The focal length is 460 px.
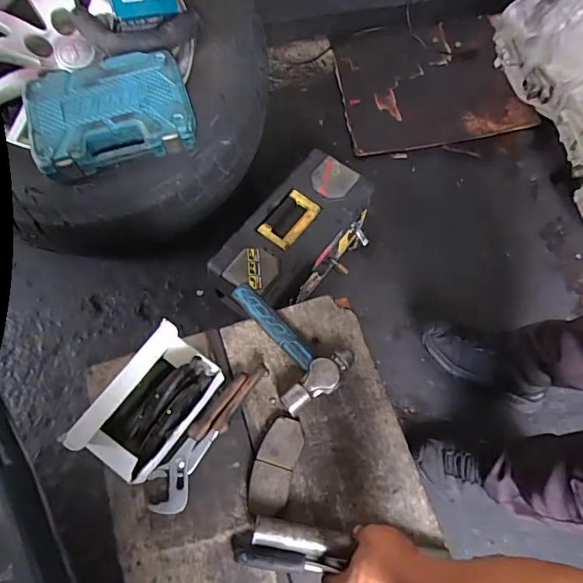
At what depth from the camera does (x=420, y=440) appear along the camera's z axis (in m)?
0.925

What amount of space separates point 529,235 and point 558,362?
0.451 metres

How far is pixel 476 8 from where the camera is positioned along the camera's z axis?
4.356 feet

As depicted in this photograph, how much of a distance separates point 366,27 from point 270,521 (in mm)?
1264

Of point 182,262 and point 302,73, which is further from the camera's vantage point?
point 302,73

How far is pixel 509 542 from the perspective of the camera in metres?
0.862

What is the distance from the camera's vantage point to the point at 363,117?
3.981 ft

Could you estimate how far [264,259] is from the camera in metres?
0.859

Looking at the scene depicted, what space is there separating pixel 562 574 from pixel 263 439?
38.3 cm

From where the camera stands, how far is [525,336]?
2.846 feet

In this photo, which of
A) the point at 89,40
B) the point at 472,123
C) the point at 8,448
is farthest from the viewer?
the point at 472,123

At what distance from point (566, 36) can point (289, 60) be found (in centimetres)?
65.4

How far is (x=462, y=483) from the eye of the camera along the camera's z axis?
2.812 feet

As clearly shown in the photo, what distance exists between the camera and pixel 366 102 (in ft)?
4.040

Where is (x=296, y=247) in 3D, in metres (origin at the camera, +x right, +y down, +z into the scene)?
(0.010, -0.084, 0.884)

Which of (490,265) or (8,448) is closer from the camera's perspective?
(8,448)

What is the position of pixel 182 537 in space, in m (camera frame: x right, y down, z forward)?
(-0.138, 0.311, 0.584)

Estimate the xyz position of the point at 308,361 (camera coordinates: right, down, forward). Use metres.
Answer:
(0.024, 0.097, 0.643)

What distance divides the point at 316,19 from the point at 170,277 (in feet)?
2.622

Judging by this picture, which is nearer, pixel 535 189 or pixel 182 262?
pixel 182 262

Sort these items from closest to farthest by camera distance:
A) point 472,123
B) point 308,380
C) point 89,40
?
point 308,380 < point 89,40 < point 472,123

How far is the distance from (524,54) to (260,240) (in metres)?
0.783

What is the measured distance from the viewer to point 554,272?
1097mm
